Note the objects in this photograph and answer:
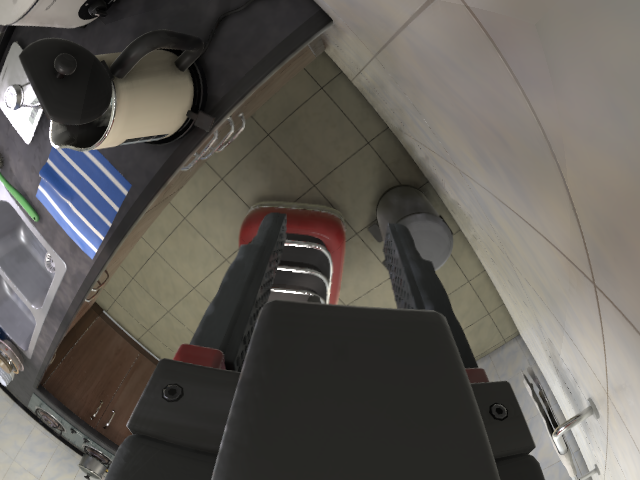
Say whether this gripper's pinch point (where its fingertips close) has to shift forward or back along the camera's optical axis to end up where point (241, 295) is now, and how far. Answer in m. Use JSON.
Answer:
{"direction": "back", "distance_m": 0.068}

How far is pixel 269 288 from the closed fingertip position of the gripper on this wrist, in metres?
0.055

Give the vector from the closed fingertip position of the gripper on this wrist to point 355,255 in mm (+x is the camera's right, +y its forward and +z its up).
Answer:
(162, 1354, -79)

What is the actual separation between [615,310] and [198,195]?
152.5 centimetres

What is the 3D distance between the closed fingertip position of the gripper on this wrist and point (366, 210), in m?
1.273

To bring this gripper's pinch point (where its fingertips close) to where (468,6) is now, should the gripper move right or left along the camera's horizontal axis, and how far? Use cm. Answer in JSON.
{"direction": "right", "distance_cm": 5.7}

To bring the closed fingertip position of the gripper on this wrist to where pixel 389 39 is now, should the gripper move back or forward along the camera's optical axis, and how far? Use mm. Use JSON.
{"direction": "forward", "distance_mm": 88}

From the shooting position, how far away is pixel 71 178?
0.550m

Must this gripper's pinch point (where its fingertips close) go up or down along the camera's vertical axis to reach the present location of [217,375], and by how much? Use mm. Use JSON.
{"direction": "down", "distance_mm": 32}

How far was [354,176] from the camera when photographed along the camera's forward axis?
4.438 ft

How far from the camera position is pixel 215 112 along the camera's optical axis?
48.8 centimetres

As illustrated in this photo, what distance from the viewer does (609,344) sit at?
0.565 feet

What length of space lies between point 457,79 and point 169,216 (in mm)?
1559

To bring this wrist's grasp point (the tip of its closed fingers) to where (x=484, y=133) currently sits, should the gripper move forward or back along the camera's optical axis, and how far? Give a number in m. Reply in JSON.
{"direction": "forward", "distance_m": 0.048}

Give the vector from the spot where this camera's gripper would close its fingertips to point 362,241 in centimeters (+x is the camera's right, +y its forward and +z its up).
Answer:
(19.1, 131.9, -1.1)

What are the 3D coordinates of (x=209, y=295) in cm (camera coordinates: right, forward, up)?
(-61.8, 169.0, -31.0)

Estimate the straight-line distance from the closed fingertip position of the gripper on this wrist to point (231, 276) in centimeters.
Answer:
7.3

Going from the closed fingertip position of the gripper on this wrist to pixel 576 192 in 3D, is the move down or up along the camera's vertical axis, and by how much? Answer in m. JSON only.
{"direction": "up", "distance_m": 0.020}

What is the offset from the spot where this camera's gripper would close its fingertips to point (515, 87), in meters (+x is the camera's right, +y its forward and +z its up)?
(0.086, -0.047, 0.069)

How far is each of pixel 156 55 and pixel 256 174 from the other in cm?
100.7
